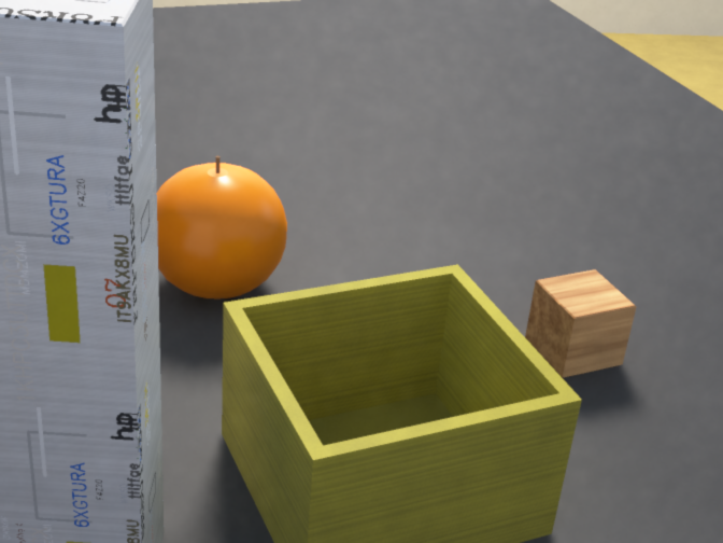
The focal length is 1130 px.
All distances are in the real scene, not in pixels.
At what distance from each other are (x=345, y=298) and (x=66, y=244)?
0.20 metres

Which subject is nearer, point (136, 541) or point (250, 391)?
point (136, 541)

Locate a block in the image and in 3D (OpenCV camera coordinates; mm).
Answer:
(579, 322), at (121, 28, 625)

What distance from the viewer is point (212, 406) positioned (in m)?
0.60

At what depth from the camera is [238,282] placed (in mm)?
657

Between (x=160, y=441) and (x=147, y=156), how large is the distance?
0.466ft

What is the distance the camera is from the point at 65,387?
410 millimetres

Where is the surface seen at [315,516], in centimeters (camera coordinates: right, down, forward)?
(-1.9, 10.1, 46.4)

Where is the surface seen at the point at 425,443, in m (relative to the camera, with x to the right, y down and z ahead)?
(0.027, 0.071, 0.468)

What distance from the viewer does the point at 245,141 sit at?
0.88 meters

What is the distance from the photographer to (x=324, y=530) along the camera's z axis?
47.0 centimetres

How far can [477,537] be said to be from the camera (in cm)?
51.4

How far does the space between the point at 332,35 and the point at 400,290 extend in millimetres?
586

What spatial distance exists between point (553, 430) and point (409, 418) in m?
0.12

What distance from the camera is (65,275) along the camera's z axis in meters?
0.39

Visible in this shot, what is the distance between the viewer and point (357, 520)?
1.561 ft

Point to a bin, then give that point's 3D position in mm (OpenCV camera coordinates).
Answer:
(385,384), at (13, 60, 599)

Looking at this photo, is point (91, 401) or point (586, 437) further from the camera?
point (586, 437)

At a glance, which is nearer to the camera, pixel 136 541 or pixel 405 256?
pixel 136 541
